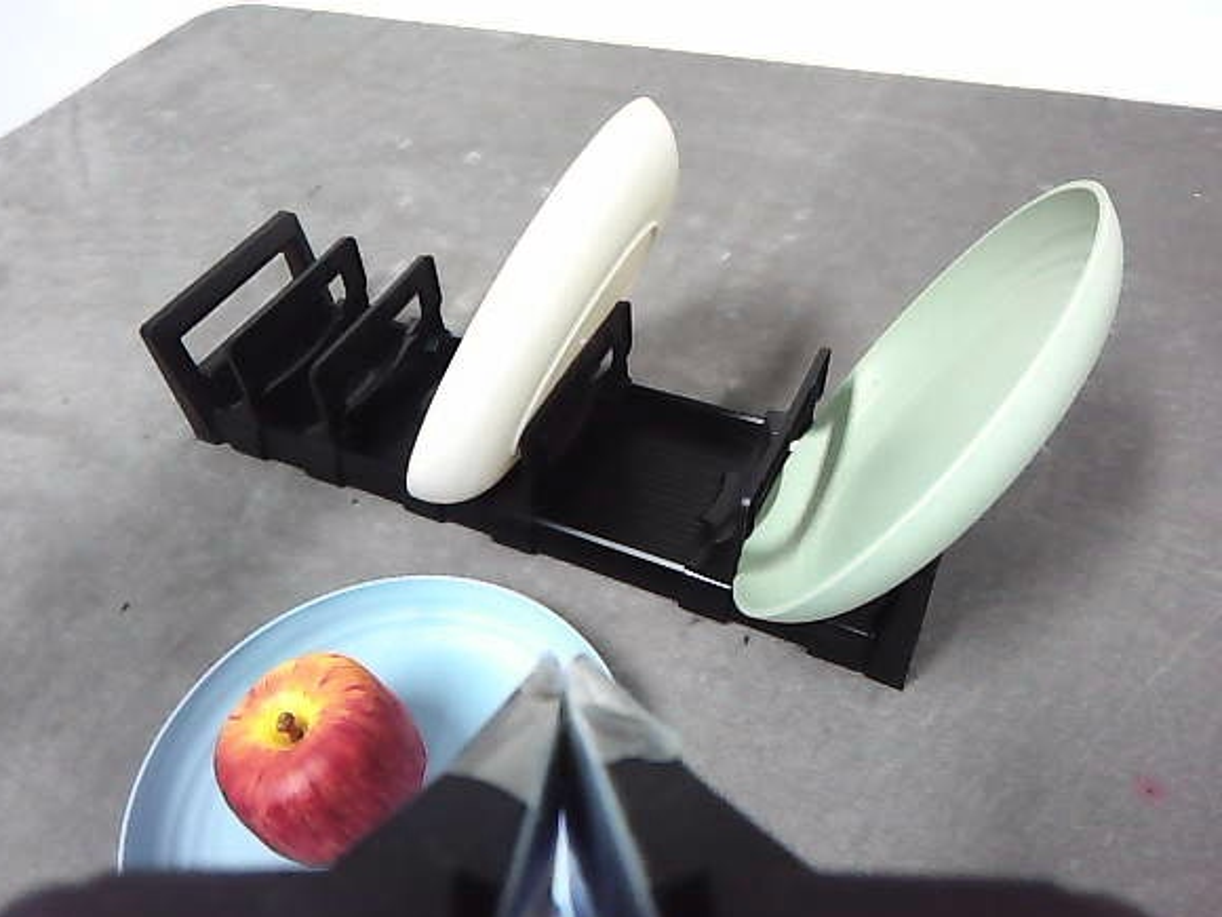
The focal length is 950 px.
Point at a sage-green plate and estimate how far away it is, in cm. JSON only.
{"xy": [966, 384], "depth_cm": 38.6}
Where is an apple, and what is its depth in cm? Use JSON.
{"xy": [321, 753], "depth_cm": 32.3}
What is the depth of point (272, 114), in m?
0.797
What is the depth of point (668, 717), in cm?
39.7
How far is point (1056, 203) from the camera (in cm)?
35.0
